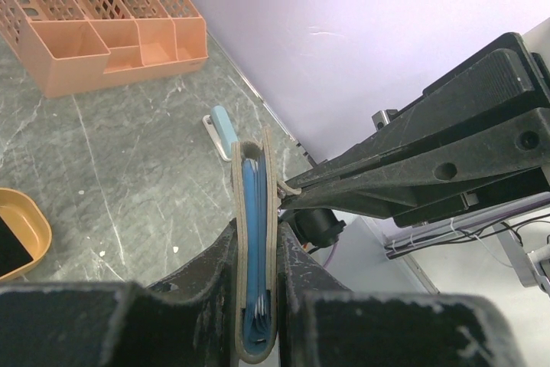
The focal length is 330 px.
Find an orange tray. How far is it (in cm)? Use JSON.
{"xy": [90, 45], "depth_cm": 51.4}
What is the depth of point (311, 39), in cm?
75.4
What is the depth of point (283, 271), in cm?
8.8
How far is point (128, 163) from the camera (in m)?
0.538
